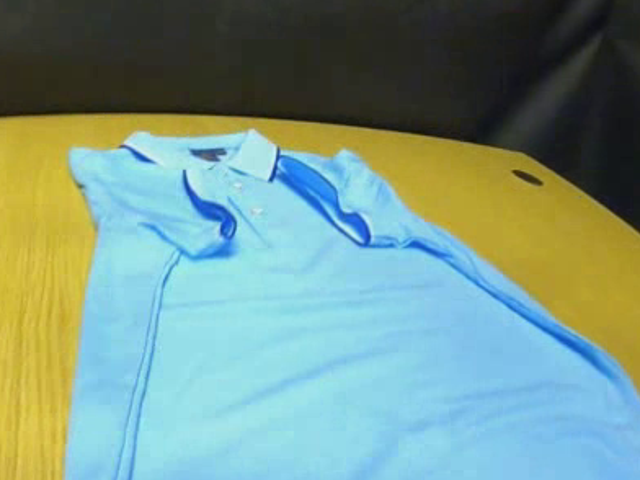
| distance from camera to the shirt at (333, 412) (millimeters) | 247 |
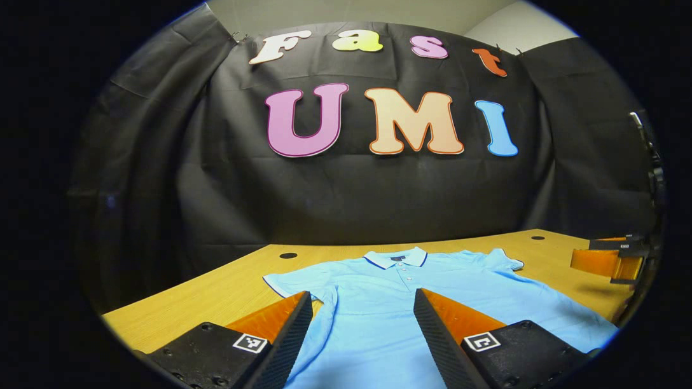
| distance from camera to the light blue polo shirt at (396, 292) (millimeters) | 280 |
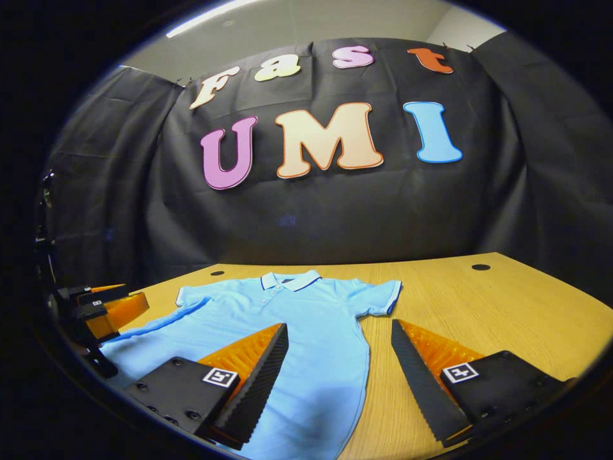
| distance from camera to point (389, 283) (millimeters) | 389 |
